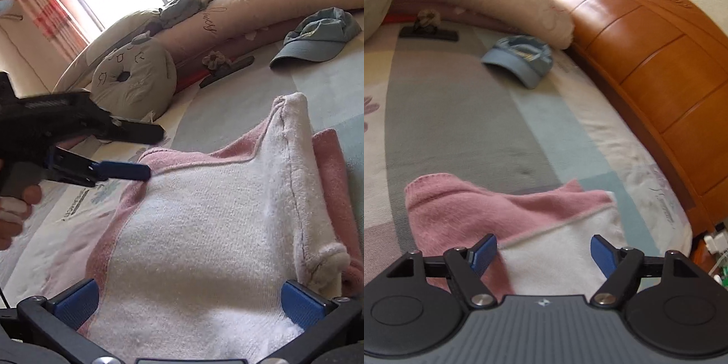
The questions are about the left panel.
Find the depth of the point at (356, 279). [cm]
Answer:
13.0 centimetres
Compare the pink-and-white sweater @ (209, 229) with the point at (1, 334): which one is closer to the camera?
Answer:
the point at (1, 334)
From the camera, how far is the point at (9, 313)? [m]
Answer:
0.077 metres
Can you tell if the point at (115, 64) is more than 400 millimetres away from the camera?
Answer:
yes
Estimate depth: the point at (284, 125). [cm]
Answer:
20.9 centimetres
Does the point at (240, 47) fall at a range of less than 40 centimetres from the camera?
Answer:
no
